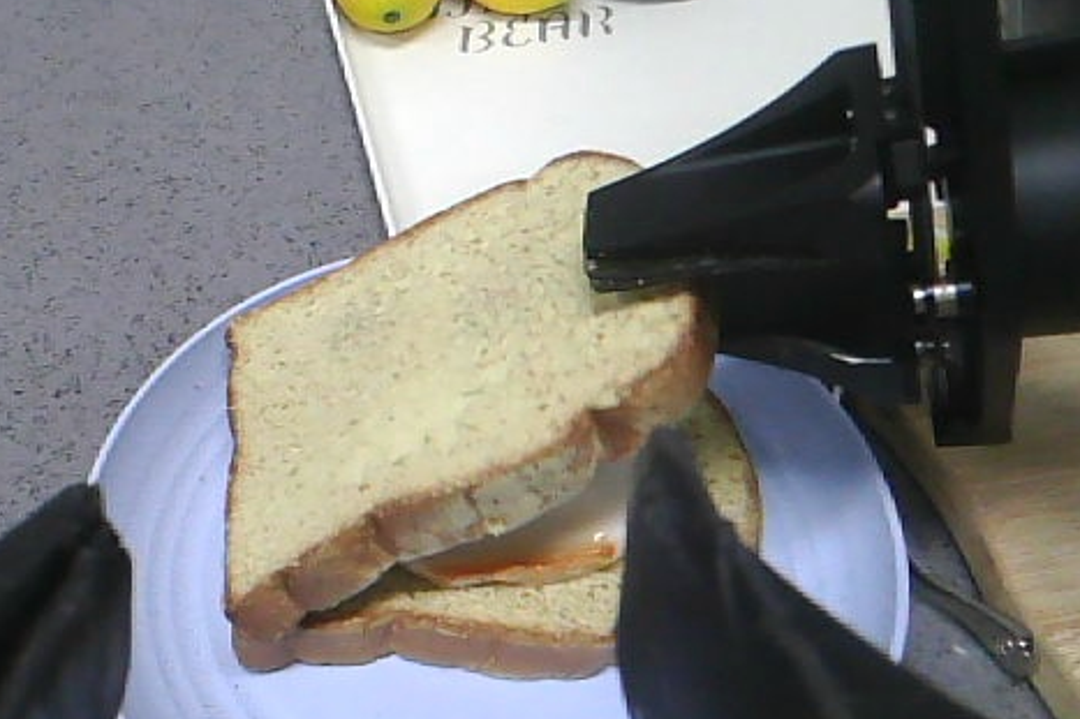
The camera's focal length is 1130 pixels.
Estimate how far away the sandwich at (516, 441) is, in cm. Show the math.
Real size ≈ 13.3 cm
Endpoints: (227, 580), (714, 348)
Size in pixels = √((714 − 227)² + (580 − 348)²) = 539 px
Distance from the camera = focal length × real size ÷ size in pixels = 1130 × 13.3 ÷ 539 = 27.9 cm
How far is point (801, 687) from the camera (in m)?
0.081
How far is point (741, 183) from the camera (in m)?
0.257
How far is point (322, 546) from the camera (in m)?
0.277
